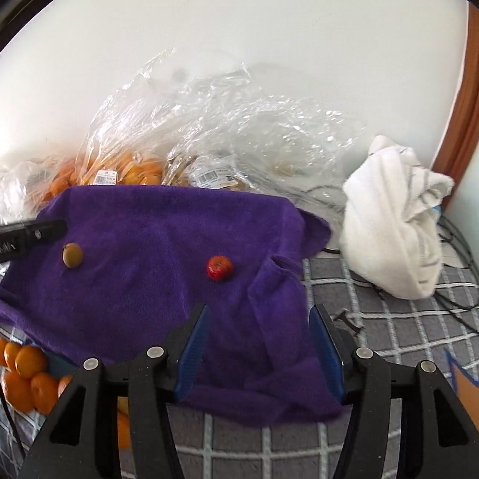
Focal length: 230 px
**Camera distance of the white cloth at pixel (395, 228)?**
18.5 centimeters

**will need to grip the small red fruit at pixel (219, 268), how wide is it**
2.5 centimeters

**What's the z-distance of the purple towel at pixel (167, 228) from the camera?**
24.7 centimeters

**What's the 3D distance the purple towel at pixel (167, 228) to the grey checked mat at pixel (403, 332)?**
28.0 centimeters

